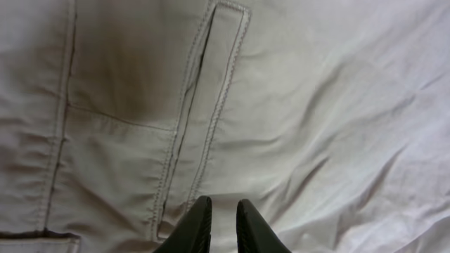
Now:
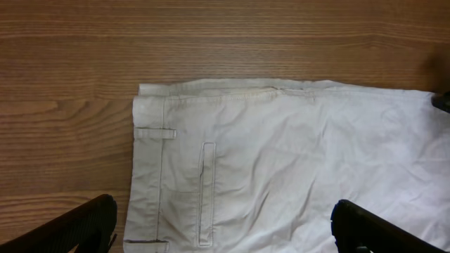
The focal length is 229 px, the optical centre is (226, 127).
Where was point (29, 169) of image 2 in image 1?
out of view
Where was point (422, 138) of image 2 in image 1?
out of view
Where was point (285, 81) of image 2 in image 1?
out of view
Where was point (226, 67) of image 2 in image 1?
out of view
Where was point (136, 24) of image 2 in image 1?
out of view
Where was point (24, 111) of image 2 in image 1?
out of view
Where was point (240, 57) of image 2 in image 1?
out of view
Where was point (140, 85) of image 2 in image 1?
out of view
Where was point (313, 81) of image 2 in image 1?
out of view
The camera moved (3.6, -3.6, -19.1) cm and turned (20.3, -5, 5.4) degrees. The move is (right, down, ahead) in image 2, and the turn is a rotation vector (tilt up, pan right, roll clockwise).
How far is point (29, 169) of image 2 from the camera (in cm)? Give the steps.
Match in image 1: out of view, so can't triangulate
Depth by eye ≈ 29.7 cm
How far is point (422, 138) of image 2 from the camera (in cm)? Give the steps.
Match in image 1: out of view, so can't triangulate
Depth by eye ≈ 39.2 cm
